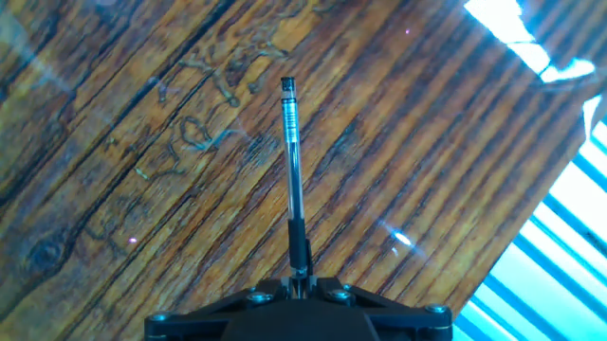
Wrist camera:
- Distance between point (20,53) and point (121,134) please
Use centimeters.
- ~9.1 centimeters
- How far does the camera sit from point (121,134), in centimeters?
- ~31.5 centimeters
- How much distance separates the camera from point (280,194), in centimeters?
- ~32.6 centimeters
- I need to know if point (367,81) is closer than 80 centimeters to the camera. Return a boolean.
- true
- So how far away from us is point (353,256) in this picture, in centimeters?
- ~33.2 centimeters
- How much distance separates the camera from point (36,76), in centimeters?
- ~30.9 centimeters
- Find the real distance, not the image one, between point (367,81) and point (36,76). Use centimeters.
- ~24.1 centimeters
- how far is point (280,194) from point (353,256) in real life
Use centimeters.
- ~7.4 centimeters
